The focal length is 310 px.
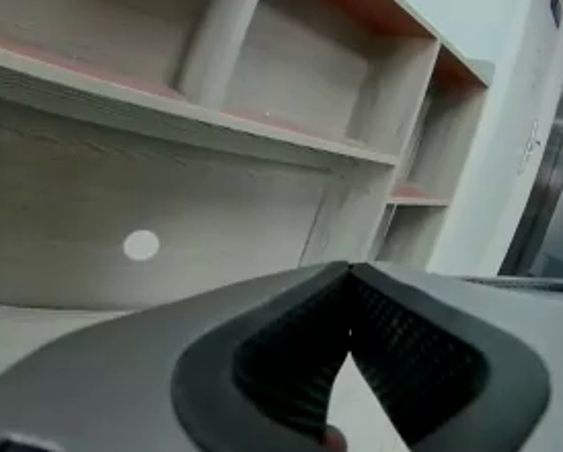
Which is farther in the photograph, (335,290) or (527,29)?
(527,29)

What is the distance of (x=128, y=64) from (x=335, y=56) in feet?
1.047

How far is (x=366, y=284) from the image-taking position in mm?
101

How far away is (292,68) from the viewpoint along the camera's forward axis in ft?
1.412

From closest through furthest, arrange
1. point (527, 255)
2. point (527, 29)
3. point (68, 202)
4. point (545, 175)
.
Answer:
point (68, 202)
point (527, 29)
point (545, 175)
point (527, 255)

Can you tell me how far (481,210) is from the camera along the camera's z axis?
50.10 inches

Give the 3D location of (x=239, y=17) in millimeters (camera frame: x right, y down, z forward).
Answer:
(-46, -181, 237)

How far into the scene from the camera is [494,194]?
129.7cm

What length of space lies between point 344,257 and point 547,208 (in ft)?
6.726

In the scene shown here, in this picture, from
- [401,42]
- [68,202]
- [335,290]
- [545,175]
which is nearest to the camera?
[335,290]

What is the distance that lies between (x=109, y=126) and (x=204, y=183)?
0.504 ft

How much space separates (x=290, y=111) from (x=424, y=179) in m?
0.392

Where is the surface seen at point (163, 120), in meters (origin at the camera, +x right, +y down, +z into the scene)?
(-0.149, -0.121, 0.366)

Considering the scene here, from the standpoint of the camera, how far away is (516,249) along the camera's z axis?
74.21 inches

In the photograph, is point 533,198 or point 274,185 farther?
point 533,198

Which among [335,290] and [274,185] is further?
[274,185]

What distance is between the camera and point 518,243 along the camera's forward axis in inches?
73.53

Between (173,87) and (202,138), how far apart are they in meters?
0.077

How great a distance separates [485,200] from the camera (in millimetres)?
1251

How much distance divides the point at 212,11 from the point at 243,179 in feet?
0.833

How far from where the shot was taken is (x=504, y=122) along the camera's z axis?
1.037 metres

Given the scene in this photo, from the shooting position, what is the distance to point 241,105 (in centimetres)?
42.3

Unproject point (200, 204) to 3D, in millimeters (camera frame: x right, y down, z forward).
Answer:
(-121, -29, 474)
